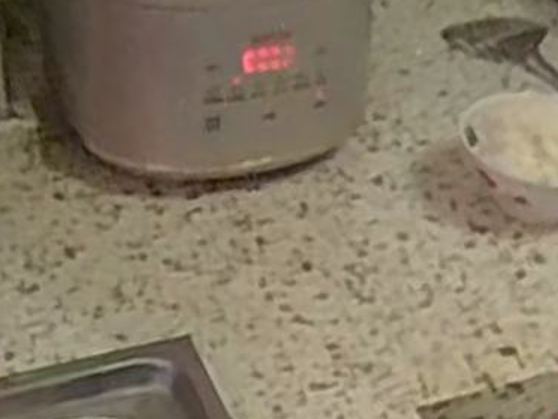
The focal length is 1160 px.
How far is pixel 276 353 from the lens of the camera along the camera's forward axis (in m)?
0.738

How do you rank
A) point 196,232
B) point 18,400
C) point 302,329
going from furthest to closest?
point 196,232 > point 302,329 > point 18,400

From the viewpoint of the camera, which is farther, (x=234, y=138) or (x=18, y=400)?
(x=234, y=138)

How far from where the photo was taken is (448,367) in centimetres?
73.8

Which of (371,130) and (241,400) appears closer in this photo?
(241,400)

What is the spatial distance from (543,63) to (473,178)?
8.35 inches

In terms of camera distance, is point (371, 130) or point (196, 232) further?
point (371, 130)

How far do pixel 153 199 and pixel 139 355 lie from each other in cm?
17.4

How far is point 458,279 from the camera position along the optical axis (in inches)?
31.93

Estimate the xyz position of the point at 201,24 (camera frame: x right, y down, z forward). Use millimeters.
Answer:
(-53, -127, 790)

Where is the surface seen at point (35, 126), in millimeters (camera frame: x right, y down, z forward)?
(-185, -63, 875)

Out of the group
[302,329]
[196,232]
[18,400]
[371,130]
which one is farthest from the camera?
[371,130]

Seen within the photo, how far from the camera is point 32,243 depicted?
2.681 ft

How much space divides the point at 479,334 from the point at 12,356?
300 mm

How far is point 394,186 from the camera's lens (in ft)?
2.990

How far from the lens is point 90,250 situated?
0.816 m

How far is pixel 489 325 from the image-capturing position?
0.773 m

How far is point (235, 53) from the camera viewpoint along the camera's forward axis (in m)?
0.808

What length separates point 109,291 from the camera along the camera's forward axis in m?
0.780

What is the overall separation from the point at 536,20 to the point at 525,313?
1.483 ft

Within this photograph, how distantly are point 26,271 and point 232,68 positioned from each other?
200 millimetres

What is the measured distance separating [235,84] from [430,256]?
18.5 centimetres

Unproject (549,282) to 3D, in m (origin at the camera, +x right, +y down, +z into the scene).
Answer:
(0.189, 0.050, 0.814)
